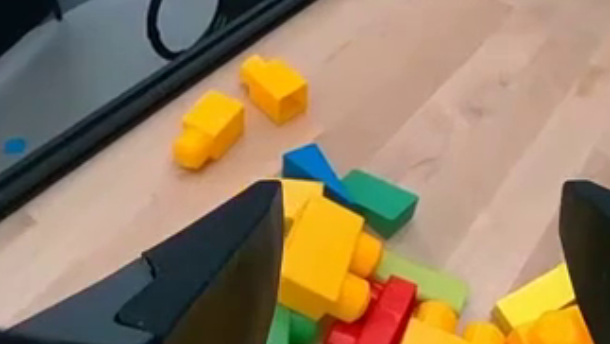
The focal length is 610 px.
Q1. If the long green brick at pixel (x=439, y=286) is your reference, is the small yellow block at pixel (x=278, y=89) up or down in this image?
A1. Up.

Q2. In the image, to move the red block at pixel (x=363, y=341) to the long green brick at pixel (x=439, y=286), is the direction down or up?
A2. Up.

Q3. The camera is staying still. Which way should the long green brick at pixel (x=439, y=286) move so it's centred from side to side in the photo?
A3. Left.

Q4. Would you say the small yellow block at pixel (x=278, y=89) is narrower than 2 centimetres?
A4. Nope.

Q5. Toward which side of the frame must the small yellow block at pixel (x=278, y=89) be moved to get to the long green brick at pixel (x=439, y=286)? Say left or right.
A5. Right.

